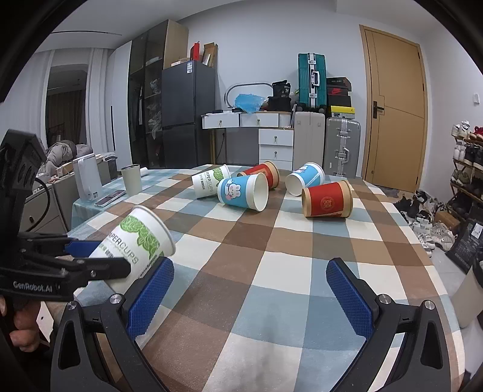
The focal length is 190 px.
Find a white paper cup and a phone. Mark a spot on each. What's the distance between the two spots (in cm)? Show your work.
White paper cup: pixel (205, 183), depth ~ 40.2 cm
Phone: pixel (116, 194), depth ~ 67.8 cm
Gap across the image ~ 50.2 cm
Depth gap = 67.8 - 40.2 = 27.6 cm
Straight-line distance = sqrt(gap across the image**2 + depth gap**2) = sqrt(50.2**2 + 27.6**2) = 57.3 cm
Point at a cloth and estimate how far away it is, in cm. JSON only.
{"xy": [250, 314], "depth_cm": 16.2}
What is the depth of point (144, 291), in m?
0.07
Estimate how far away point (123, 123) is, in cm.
212.6
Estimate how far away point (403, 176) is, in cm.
195.0
